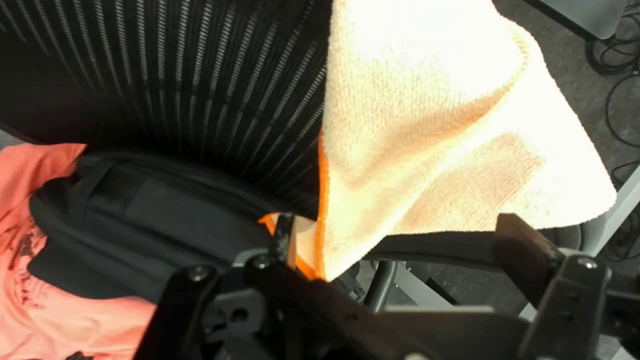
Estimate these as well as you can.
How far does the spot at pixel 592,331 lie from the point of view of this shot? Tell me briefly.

Its depth is about 8 centimetres.

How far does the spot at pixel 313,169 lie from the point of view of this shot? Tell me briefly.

Its depth is about 26 centimetres.

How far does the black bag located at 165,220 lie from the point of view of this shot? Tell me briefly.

Its depth is about 23 centimetres.

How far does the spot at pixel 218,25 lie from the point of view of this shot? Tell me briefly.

Its depth is about 17 centimetres.

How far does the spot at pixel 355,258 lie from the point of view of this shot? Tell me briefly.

Its depth is about 22 centimetres.

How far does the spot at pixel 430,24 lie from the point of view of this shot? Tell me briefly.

Its depth is about 15 centimetres.

